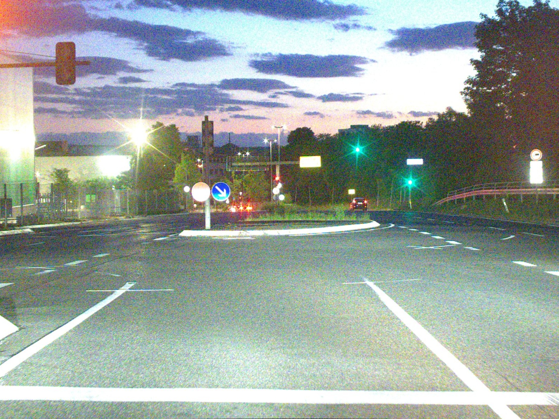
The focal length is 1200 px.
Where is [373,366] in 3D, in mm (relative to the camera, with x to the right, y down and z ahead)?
(790, 1315, 10075)

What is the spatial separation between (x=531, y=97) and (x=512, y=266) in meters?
52.0

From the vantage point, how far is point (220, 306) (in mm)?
15038

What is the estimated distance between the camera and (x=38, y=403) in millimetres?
8229

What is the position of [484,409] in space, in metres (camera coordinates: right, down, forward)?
(1.40, 1.36, 8.16)

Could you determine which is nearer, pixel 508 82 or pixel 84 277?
pixel 84 277

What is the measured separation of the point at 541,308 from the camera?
15.1 m

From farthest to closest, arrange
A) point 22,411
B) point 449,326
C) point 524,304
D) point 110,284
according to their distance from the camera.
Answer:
1. point 110,284
2. point 524,304
3. point 449,326
4. point 22,411

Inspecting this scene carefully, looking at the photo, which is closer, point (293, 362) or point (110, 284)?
point (293, 362)

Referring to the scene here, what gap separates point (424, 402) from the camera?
27.6 feet

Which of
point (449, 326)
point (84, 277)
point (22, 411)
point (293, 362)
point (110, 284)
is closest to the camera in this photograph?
point (22, 411)

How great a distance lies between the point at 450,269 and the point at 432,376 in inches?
502

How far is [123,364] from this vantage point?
1002 cm

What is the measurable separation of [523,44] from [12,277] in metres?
62.8

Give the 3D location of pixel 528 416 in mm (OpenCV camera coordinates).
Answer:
(1630, 1342, 7825)

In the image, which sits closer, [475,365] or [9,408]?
[9,408]

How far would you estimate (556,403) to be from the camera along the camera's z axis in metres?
8.39

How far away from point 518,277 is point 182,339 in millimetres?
9860

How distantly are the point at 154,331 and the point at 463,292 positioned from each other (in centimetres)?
635

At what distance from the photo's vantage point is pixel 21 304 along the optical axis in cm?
1542

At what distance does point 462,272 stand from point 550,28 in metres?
55.3

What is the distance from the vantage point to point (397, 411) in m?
8.07

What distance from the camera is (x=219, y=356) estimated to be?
10.6 meters
